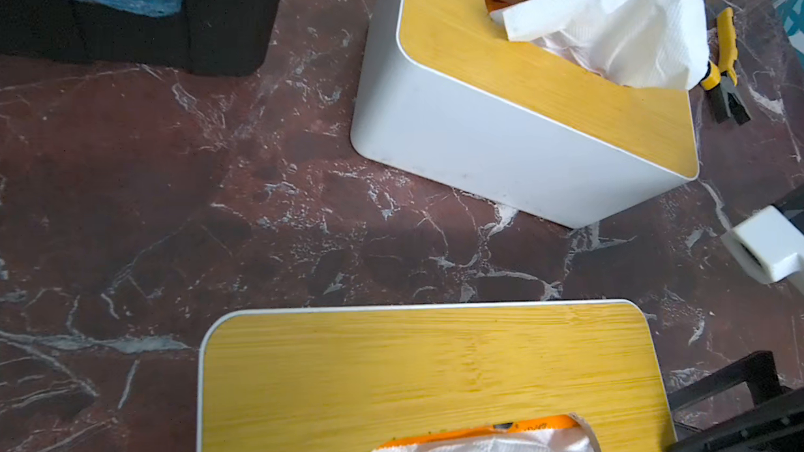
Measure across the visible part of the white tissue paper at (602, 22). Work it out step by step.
True size ≈ 10.4 cm
Edges: (498, 22), (705, 22)
Size in pixels = 705 - 498 = 207 px
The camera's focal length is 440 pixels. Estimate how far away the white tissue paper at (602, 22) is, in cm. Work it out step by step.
Distance from the camera = focal length · true size / size in pixels = 440 · 10.4 / 207 = 22.1 cm
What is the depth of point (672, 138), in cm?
27.7
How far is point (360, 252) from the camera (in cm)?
28.1
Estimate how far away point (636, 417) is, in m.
0.202
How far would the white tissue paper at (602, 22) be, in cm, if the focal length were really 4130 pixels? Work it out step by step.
Distance from the camera = focal length · true size / size in pixels = 4130 · 10.4 / 207 = 207.5 cm
